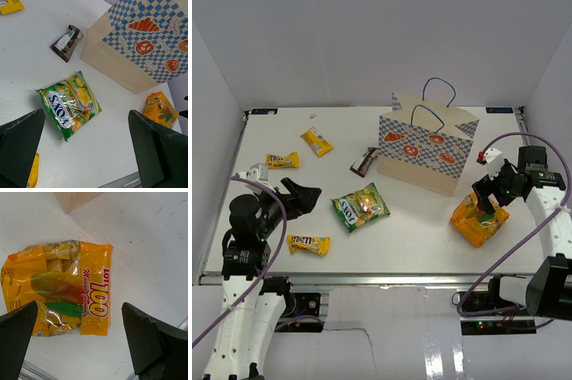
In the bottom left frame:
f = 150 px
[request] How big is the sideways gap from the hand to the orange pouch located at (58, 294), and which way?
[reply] 3.1 centimetres left.
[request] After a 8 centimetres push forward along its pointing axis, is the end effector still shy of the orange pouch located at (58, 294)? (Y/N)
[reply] N.
